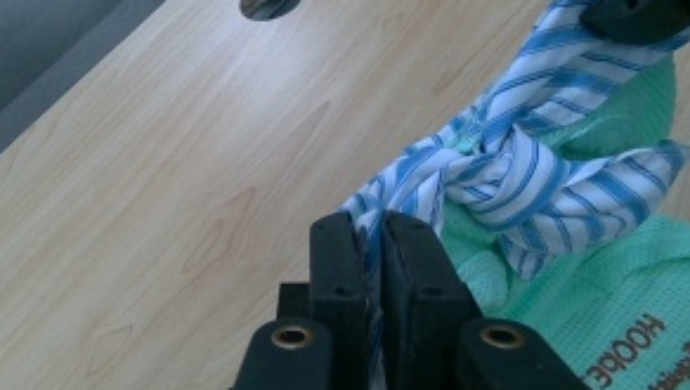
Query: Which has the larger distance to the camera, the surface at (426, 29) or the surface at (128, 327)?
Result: The surface at (426, 29)
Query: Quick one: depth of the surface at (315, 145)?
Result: 12 inches
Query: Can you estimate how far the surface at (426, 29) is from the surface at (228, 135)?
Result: 6 inches
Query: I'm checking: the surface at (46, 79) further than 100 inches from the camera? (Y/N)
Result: N
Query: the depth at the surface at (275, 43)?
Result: 14 inches
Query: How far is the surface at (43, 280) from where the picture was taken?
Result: 11 inches
